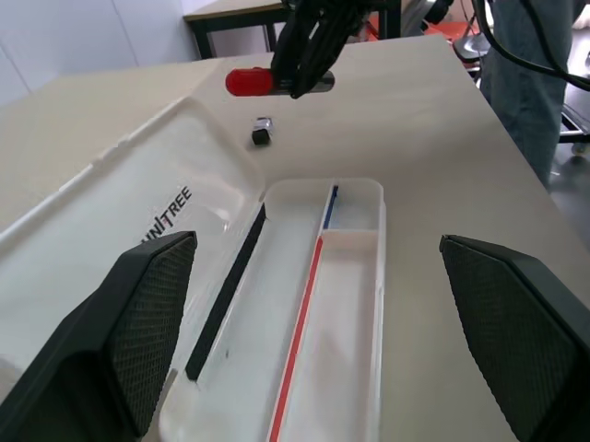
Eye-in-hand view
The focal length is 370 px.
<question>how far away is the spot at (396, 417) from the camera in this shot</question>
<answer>14 cm</answer>
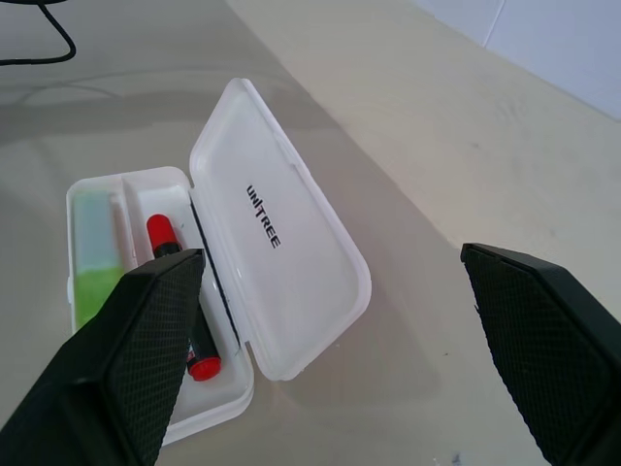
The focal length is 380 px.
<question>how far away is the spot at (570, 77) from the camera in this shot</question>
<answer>53 cm</answer>
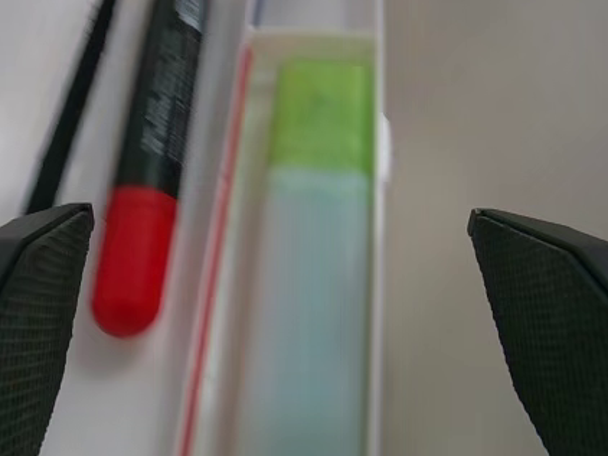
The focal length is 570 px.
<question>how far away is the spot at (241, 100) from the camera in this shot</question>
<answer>15 cm</answer>
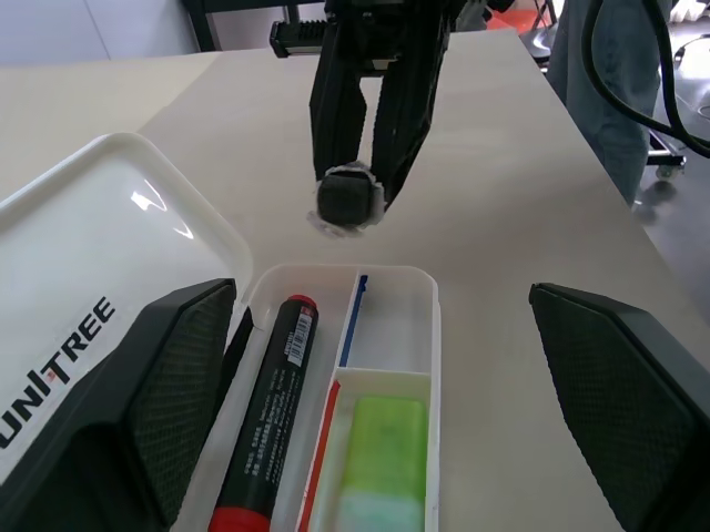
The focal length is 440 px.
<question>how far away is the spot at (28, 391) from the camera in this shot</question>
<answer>12 cm</answer>
